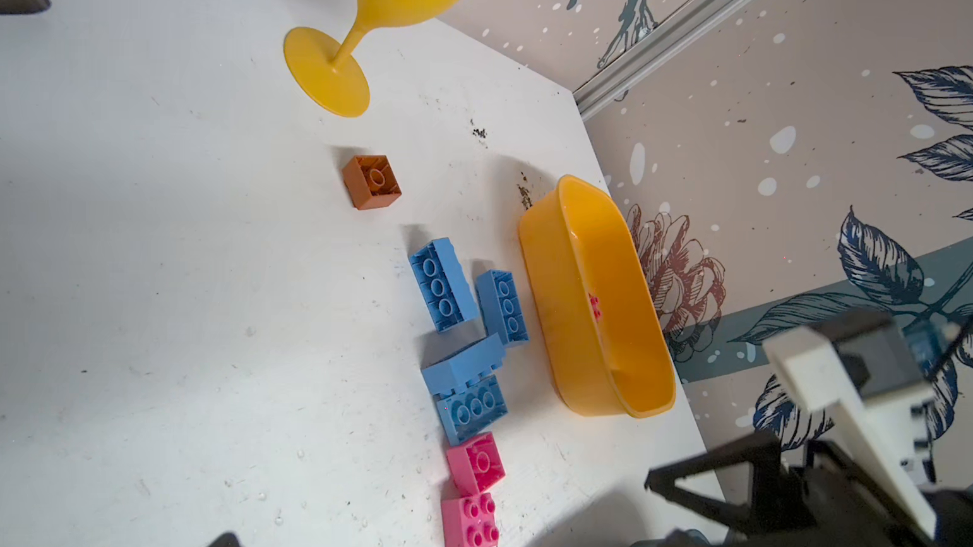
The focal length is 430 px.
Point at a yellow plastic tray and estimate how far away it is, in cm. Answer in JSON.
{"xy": [573, 297], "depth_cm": 40.7}
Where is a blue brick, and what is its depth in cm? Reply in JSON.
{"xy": [442, 281], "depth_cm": 33.0}
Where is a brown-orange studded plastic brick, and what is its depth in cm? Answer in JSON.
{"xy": [370, 181], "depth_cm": 31.4}
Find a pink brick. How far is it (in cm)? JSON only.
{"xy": [471, 534], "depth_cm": 27.6}
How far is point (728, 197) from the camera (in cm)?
66.0
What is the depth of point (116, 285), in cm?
20.4
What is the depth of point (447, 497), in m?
0.300
